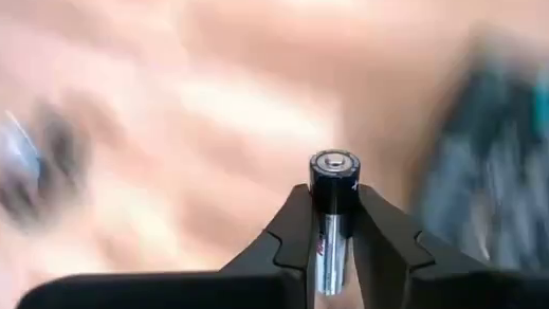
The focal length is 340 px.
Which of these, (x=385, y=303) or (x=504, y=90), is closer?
(x=385, y=303)

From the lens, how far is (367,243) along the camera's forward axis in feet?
0.27

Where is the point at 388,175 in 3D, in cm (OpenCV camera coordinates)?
(8.0, 1.4, 23.6)

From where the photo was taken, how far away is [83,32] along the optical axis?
13.52 inches

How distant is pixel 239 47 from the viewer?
282 mm

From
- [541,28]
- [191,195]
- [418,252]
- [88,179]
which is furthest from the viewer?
[88,179]

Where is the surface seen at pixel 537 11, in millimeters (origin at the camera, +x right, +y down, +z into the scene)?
(172, -94, 206)

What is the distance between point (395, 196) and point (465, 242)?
0.172 ft

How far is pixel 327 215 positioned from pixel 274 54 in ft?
0.66

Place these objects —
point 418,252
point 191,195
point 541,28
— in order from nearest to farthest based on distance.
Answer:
point 418,252 < point 541,28 < point 191,195

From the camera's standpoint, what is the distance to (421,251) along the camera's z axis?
0.210 feet

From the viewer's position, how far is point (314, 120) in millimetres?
257

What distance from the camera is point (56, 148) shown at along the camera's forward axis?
349 mm

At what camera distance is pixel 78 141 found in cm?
33.9

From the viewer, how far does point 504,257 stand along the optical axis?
20.3 centimetres

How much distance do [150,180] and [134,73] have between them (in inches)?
3.85

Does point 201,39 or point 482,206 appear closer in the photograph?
point 482,206

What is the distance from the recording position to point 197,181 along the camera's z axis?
0.955 feet

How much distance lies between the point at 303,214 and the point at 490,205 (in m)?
0.18

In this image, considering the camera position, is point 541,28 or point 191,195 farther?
point 191,195

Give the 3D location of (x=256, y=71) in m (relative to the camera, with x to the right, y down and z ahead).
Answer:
(-0.014, -0.067, 0.276)

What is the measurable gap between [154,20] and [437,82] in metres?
0.24

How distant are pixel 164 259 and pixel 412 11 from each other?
0.905 ft
